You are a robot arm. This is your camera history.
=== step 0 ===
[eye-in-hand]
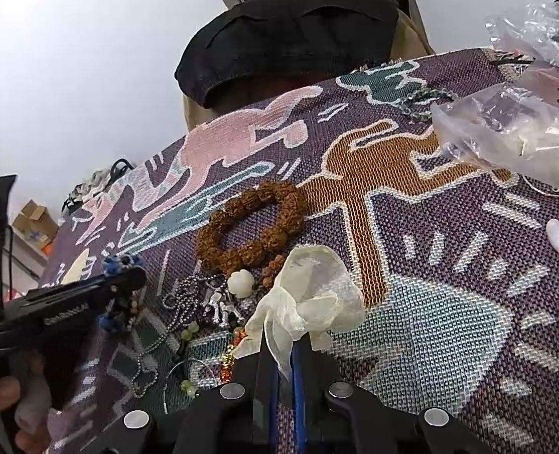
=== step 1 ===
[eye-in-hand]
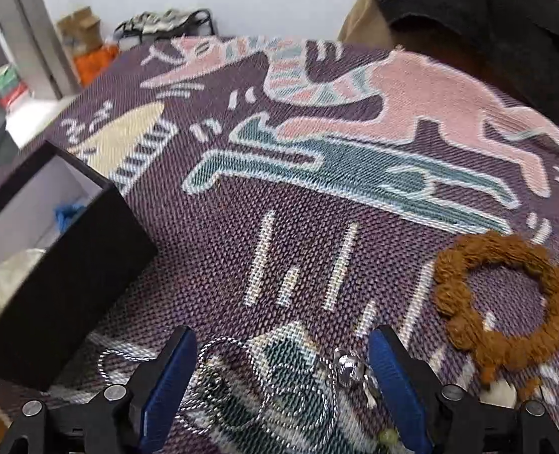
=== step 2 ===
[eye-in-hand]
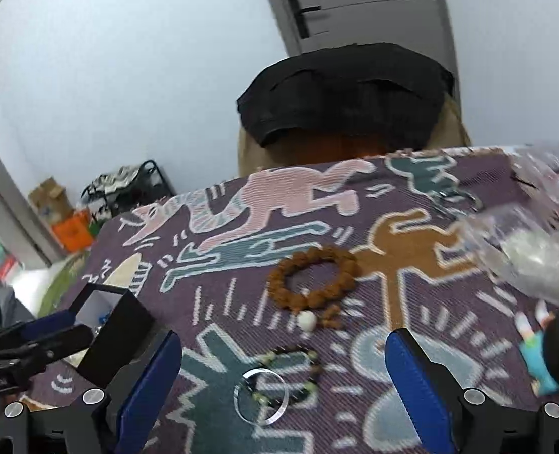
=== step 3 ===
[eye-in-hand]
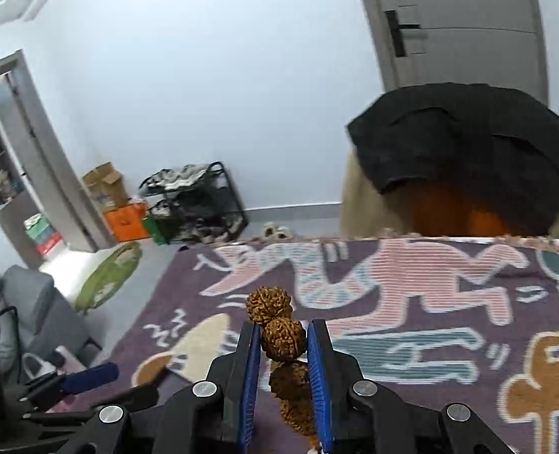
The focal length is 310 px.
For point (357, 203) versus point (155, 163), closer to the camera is point (357, 203).
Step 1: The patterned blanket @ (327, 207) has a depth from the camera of 0.18 m.
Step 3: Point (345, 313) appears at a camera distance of 0.35 m.
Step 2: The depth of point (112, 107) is 1.69 m.
